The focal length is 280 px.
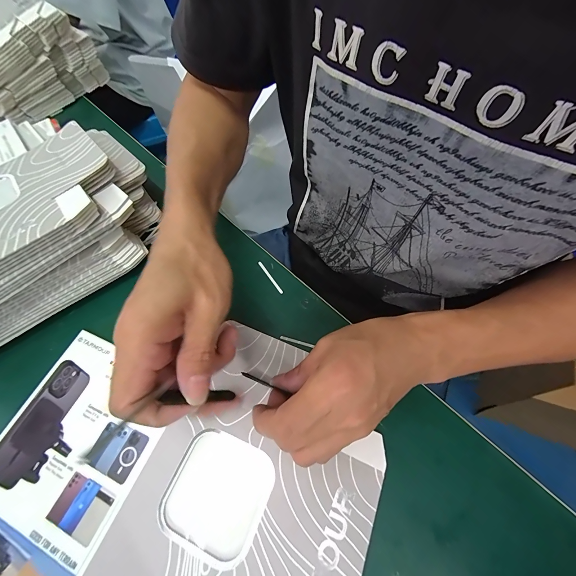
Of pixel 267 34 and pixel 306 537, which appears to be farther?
pixel 267 34

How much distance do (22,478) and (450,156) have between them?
37.3cm

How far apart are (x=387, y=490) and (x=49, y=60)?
0.653 metres

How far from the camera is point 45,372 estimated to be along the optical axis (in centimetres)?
24.4

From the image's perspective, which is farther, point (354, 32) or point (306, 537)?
point (306, 537)

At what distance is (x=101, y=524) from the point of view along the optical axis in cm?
19.2

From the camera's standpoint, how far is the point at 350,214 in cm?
28.6

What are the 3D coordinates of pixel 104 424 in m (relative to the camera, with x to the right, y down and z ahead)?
(-0.147, 0.109, 0.224)

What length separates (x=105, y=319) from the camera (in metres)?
0.271

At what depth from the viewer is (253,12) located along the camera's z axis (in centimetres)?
21.1

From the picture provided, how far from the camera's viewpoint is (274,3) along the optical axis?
0.638ft

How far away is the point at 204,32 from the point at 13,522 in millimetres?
398

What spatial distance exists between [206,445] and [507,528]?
0.214 metres

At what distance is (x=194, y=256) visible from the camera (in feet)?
0.578

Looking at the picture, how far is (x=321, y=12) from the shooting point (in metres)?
0.169

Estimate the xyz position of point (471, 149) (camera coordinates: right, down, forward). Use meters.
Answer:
(0.106, -0.080, 0.162)

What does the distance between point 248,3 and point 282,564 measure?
1.280ft

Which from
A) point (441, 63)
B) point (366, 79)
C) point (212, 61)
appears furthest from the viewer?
point (212, 61)

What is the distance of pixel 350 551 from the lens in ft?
0.590

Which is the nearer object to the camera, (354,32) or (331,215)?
(354,32)

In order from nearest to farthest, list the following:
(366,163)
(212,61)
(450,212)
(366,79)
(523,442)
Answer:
1. (366,79)
2. (450,212)
3. (366,163)
4. (212,61)
5. (523,442)

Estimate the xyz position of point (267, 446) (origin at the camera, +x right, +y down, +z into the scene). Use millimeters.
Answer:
(-15, 121, 212)

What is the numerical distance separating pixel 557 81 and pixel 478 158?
0.042 metres
